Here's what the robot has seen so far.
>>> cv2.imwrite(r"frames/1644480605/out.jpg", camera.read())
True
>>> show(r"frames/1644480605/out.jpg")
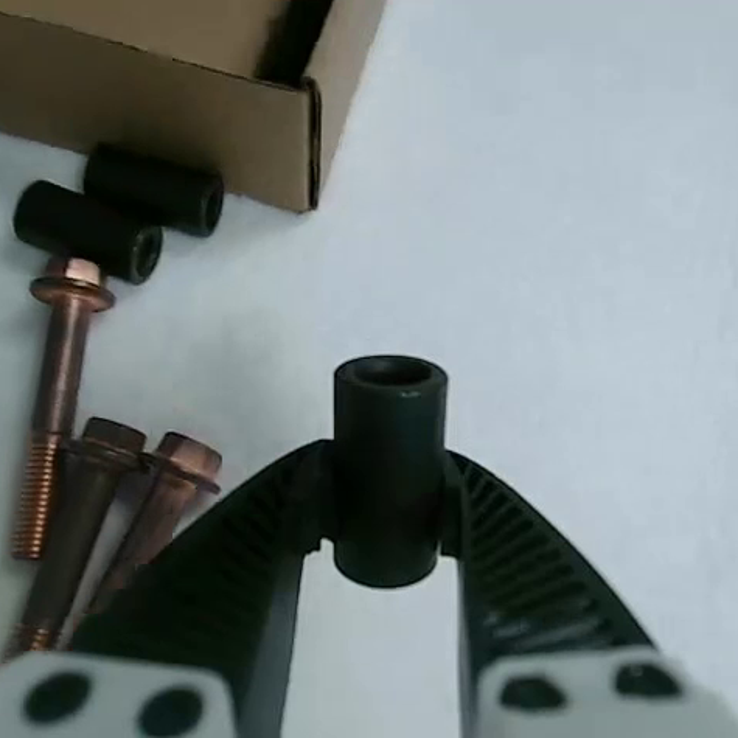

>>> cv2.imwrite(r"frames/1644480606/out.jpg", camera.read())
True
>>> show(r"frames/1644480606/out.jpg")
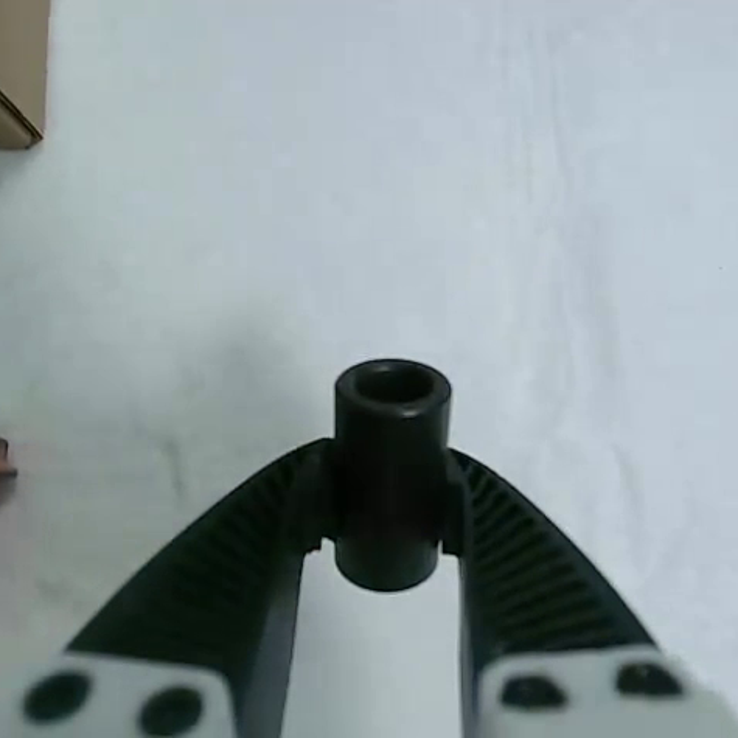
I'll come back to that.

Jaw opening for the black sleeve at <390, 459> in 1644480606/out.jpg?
2.3 centimeters.

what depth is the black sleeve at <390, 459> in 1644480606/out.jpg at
11.8 centimeters.

